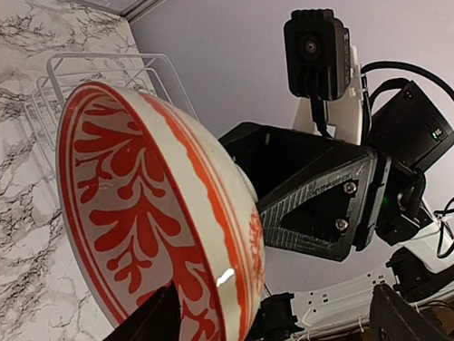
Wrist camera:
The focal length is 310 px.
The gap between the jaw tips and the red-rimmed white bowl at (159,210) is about 66 mm.
